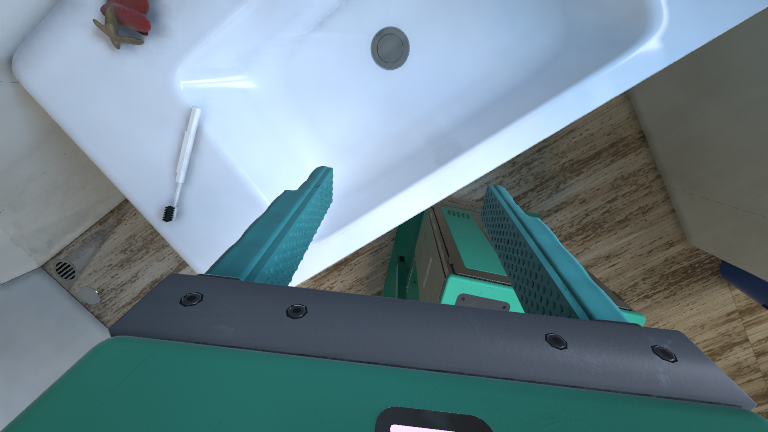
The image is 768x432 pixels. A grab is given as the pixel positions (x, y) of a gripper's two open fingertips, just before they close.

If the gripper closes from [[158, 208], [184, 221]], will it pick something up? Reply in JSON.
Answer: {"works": false, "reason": "off_balance"}

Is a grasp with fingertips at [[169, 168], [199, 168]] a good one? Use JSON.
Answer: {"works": true}

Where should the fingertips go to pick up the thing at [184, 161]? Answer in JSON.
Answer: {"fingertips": [[173, 162], [195, 172]]}

